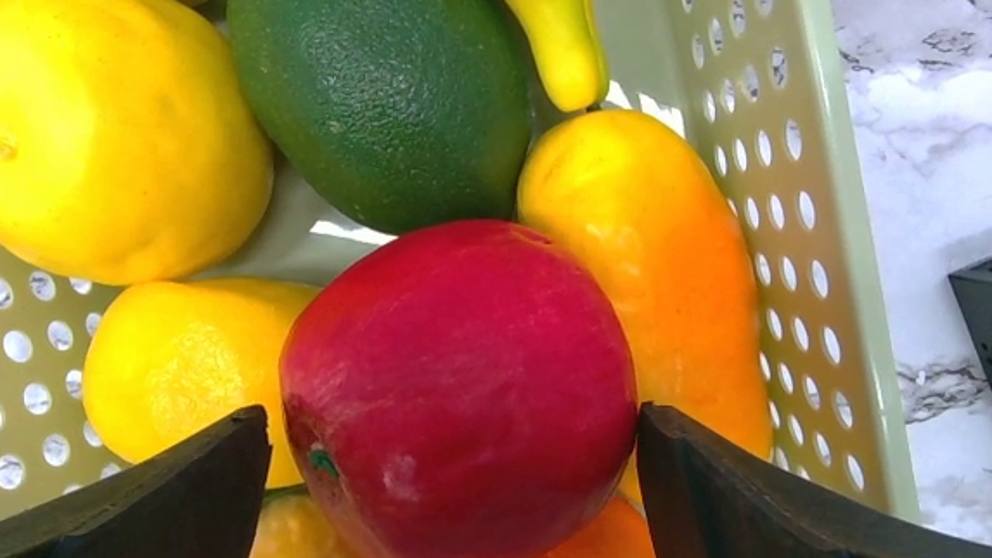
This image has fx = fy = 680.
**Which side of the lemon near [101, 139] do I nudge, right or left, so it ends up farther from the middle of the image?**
right

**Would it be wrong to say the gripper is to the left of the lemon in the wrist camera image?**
yes

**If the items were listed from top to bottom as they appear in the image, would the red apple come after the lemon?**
yes

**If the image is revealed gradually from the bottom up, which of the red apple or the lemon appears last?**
the lemon

